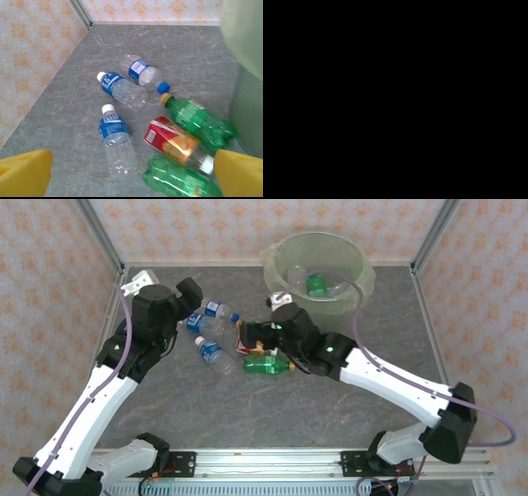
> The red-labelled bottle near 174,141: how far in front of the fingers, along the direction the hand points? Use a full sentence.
Looking down the gripper's axis, the fingertips are behind the red-labelled bottle near 174,141 by 0.154 meters.
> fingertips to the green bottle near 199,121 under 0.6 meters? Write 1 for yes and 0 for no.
1
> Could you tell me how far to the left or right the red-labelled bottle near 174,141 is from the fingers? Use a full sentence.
The arm's lateral step to align the jaws with the red-labelled bottle near 174,141 is 0.074 meters right.
